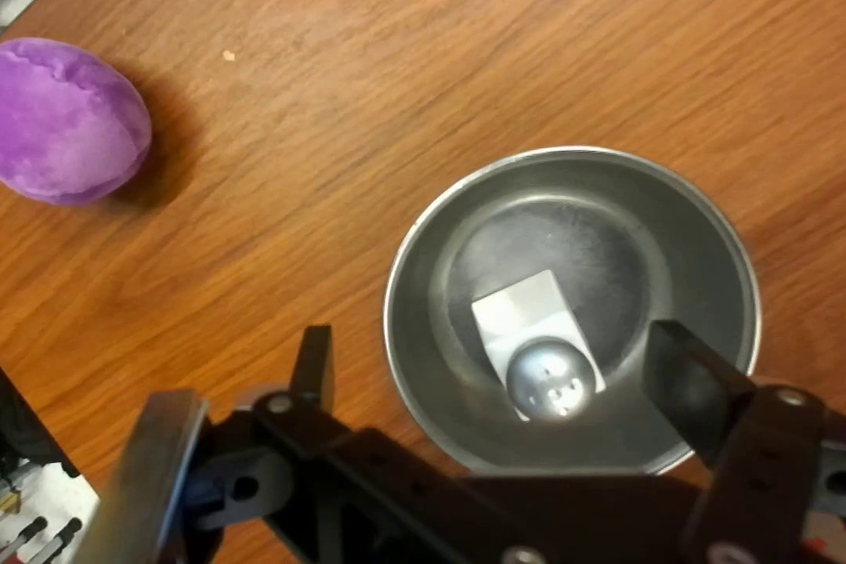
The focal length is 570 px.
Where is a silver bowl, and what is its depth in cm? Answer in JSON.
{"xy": [581, 212], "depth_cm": 22.3}
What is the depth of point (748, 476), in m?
0.088
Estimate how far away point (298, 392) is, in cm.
12.1
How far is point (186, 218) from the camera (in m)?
0.255
